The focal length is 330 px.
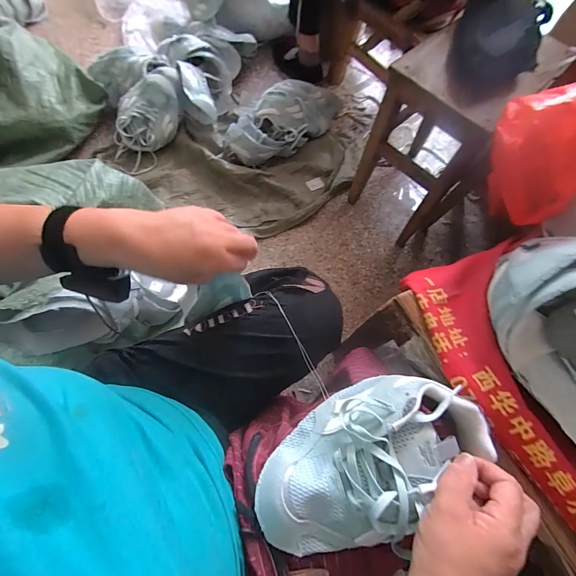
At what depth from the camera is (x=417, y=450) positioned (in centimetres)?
31.8

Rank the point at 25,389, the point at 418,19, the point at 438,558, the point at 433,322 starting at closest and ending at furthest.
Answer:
the point at 25,389
the point at 438,558
the point at 433,322
the point at 418,19

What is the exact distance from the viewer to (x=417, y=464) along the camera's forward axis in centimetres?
31.3

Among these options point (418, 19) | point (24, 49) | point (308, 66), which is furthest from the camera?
point (308, 66)

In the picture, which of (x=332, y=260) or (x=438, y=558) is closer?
(x=438, y=558)

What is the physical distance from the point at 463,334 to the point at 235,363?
0.895 ft

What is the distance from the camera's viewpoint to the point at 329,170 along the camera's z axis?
1.018 meters

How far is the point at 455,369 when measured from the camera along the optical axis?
0.367 meters

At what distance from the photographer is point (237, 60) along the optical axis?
1104mm

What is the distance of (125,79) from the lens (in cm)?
102.8

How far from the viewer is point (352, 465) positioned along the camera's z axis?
314mm

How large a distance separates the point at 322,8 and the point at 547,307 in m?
1.078

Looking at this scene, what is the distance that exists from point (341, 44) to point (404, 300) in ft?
3.291

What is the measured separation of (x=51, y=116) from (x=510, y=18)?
1.117 m

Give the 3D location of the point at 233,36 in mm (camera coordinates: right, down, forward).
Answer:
(-188, -858, 1097)

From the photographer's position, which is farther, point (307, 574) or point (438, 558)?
point (307, 574)

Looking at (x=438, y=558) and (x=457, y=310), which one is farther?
(x=457, y=310)

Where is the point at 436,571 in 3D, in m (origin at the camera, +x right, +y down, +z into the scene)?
(0.111, 0.214, 0.253)

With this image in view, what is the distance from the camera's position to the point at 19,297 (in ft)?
2.117

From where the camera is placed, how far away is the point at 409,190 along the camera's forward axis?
1.024m

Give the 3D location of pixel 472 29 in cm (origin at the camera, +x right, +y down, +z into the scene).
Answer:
(33.0, -46.4, 58.8)

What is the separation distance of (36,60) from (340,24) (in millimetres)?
912

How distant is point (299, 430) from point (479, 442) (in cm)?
17.7
